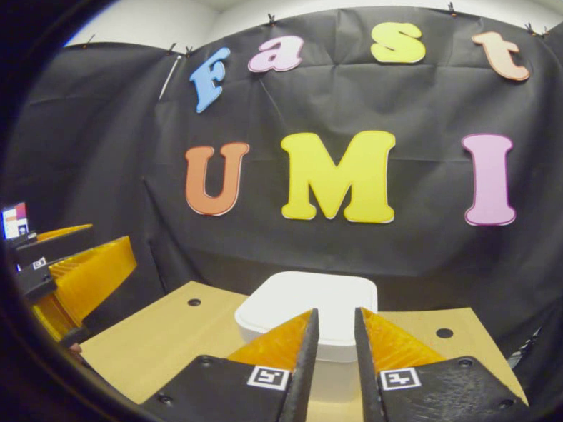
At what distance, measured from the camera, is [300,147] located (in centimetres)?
68.9

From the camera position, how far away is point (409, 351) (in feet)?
0.22

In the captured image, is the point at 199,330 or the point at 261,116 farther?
the point at 261,116

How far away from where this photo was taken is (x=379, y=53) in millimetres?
541

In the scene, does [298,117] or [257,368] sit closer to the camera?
[257,368]

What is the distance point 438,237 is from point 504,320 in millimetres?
493

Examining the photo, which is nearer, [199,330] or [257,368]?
[257,368]

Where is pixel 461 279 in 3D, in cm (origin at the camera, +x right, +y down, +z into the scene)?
(52.9, 24.7, 50.3)

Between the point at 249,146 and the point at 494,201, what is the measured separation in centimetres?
80.5

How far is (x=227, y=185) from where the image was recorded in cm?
81.3

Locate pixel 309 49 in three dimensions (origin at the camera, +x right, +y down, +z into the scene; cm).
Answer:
(5.0, -70.0, 66.2)

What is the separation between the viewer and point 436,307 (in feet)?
1.83

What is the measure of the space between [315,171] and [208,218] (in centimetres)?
45.3

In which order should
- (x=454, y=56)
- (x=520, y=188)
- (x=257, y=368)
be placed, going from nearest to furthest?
(x=257, y=368), (x=520, y=188), (x=454, y=56)

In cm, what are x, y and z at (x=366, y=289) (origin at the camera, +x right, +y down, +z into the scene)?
(14.4, 16.1, 36.4)

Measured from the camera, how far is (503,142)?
379mm

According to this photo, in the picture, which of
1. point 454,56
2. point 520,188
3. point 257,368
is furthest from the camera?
point 454,56

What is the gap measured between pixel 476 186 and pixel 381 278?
0.42 metres

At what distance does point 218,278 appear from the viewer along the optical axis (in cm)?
86.6

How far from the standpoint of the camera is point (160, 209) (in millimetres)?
948

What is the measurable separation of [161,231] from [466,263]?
3.965 feet

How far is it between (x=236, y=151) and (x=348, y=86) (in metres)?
0.46

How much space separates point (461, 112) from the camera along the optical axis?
1.471 feet
